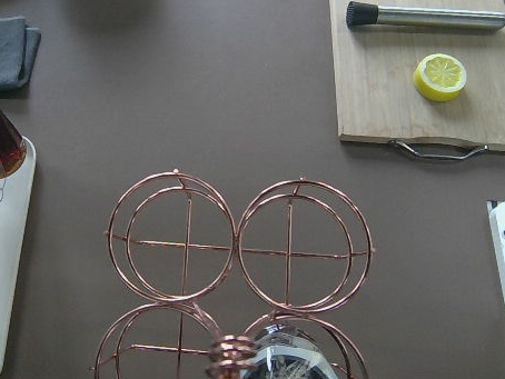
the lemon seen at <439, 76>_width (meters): 0.06
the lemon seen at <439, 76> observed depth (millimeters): 645
